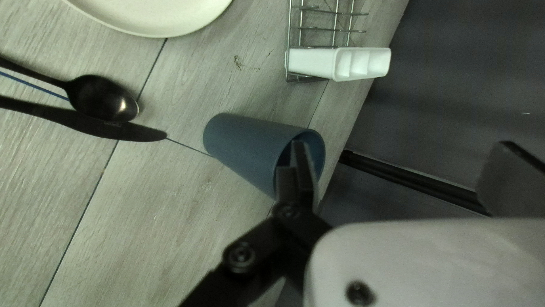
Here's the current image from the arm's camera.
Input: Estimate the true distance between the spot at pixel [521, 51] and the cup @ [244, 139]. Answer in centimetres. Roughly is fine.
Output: 59
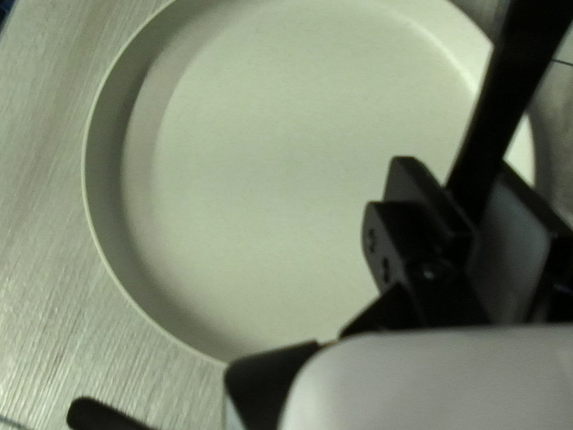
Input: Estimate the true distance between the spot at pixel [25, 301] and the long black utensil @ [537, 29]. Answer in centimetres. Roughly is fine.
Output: 31
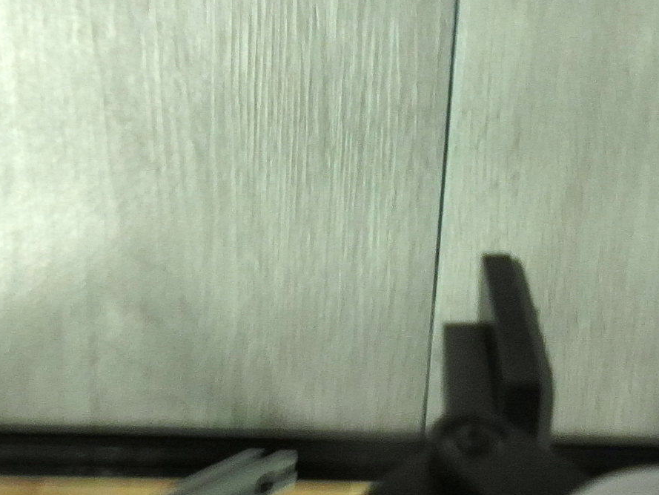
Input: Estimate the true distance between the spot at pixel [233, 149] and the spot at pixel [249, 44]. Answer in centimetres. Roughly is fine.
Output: 5
